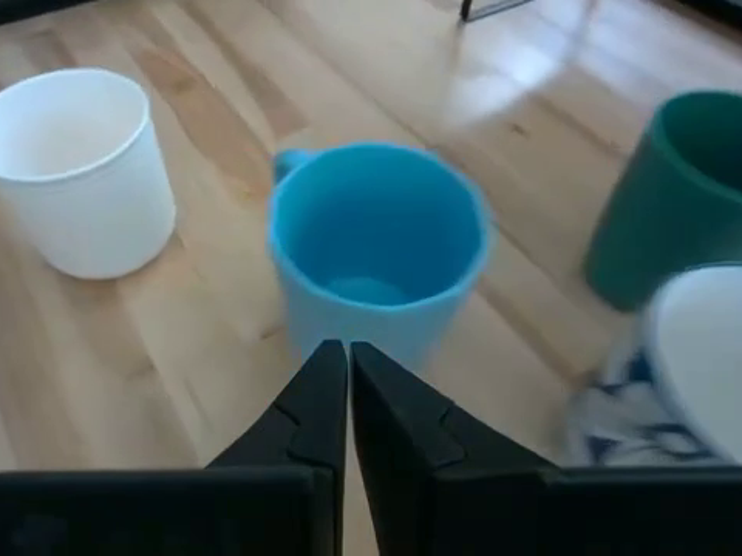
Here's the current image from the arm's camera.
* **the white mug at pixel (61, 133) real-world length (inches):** 4.4
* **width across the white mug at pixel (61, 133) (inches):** 2.9
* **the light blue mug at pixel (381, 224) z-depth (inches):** 9.9
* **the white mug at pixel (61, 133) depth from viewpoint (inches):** 11.1
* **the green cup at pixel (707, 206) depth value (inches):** 8.1
